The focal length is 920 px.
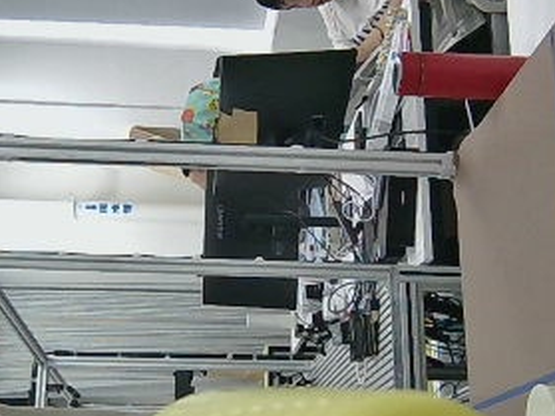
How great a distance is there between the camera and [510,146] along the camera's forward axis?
4.037ft

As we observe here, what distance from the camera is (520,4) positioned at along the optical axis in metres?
1.487

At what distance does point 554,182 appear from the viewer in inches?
42.54

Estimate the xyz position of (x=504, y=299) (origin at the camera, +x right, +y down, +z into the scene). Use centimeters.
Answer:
(30.2, 12.2, 122.9)

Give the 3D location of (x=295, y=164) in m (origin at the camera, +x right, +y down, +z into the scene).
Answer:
(0.028, -0.068, 1.441)

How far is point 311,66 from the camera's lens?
224.2cm

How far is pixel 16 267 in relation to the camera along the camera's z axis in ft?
6.637

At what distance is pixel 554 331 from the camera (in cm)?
105.9

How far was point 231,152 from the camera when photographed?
1.432 metres

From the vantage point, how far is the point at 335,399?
229 mm

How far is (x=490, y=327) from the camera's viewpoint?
127.8 centimetres

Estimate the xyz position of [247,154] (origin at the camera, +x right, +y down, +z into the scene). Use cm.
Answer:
(-4.7, -8.3, 143.4)
